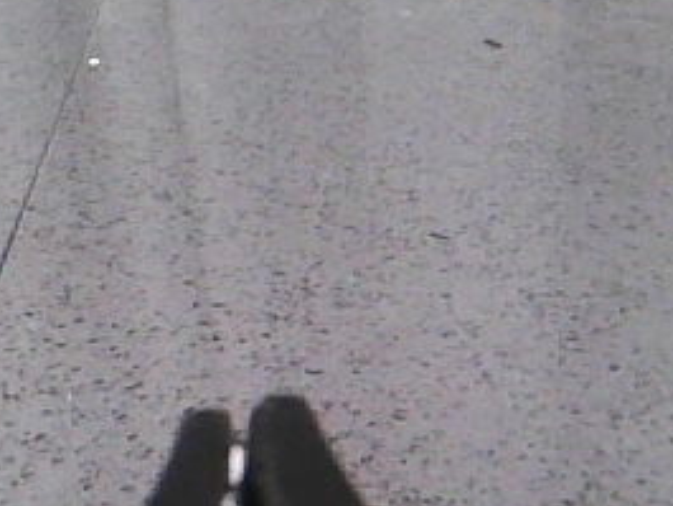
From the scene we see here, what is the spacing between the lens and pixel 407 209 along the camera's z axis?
0.371 m

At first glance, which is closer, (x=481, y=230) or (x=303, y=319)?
(x=303, y=319)

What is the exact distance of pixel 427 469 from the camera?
10.42 inches

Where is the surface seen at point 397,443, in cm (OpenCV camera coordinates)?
(1.3, 4.0, 27.2)

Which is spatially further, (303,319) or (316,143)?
(316,143)

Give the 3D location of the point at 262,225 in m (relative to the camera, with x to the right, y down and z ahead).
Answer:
(-0.021, -0.008, 0.362)

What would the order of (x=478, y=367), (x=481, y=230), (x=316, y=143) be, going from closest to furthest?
(x=478, y=367)
(x=481, y=230)
(x=316, y=143)

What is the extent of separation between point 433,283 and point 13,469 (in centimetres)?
12.3

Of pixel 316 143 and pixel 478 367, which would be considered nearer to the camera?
pixel 478 367

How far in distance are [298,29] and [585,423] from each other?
28.4cm

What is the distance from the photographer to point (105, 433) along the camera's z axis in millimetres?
273

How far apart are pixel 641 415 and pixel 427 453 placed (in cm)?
5.0

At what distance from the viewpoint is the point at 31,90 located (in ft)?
1.501

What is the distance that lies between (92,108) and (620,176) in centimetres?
18.4

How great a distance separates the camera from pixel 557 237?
35.8 centimetres

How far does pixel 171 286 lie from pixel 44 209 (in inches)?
2.46

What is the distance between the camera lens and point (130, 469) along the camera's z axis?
10.33 inches

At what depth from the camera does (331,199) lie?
1.240 ft

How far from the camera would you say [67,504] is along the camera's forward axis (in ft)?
0.828

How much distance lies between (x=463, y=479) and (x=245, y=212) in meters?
0.132

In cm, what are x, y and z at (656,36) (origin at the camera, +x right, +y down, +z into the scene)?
(12.9, -8.8, 51.6)

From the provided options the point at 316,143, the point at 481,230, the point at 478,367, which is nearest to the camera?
the point at 478,367

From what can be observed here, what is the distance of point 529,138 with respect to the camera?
42.1 centimetres
